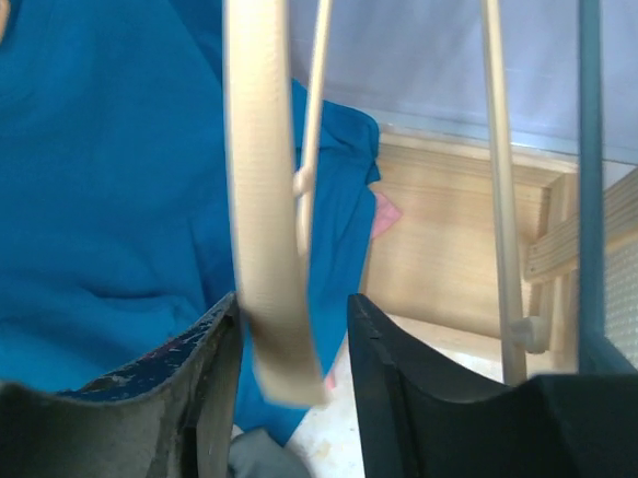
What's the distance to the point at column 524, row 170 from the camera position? approximately 51.7 cm
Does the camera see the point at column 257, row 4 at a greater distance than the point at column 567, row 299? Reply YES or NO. NO
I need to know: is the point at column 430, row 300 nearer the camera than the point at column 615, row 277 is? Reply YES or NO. NO
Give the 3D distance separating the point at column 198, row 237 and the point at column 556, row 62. approximately 44.5 cm
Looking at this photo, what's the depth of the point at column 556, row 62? approximately 48.8 cm
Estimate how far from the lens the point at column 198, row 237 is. approximately 44.8 cm
